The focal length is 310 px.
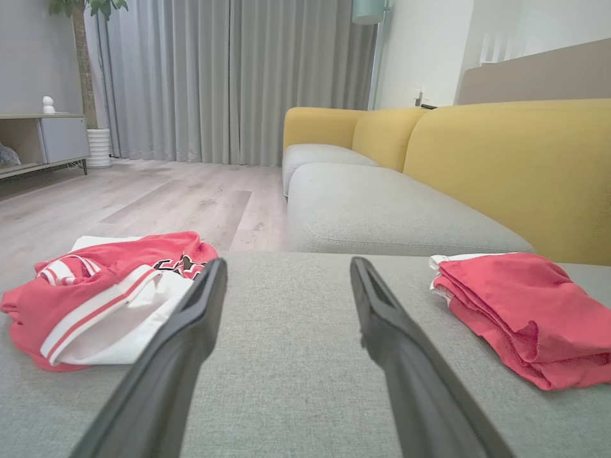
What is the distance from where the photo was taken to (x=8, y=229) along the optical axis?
4.476 feet

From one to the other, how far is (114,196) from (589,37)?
261.9cm

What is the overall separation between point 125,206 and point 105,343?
1.898m

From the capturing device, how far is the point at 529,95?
1284mm

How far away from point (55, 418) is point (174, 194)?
7.058ft

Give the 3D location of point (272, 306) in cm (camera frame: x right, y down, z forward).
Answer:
(-3.5, 8.2, 32.0)

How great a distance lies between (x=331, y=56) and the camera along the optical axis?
3455 mm

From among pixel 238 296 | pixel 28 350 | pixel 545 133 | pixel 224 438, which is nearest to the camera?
pixel 224 438

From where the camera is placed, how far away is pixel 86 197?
6.438ft

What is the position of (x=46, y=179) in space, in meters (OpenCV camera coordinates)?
(-2.066, -0.403, 2.327)

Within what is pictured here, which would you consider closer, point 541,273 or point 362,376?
point 362,376

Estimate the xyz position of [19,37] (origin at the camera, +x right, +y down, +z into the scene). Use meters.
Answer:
(-2.120, -1.436, 2.132)

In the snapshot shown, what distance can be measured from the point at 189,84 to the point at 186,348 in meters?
3.906

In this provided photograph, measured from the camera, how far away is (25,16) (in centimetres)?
217.3

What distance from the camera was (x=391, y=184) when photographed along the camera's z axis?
1124 millimetres

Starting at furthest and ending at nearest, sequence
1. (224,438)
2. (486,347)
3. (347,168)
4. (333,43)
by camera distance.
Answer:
1. (333,43)
2. (347,168)
3. (486,347)
4. (224,438)

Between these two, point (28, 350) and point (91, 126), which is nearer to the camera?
point (28, 350)

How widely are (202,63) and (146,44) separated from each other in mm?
612

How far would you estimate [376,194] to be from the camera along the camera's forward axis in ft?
3.103

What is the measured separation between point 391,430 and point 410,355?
0.170m

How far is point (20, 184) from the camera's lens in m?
2.121

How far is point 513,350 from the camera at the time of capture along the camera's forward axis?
10.51 inches

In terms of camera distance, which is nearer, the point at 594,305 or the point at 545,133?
the point at 594,305
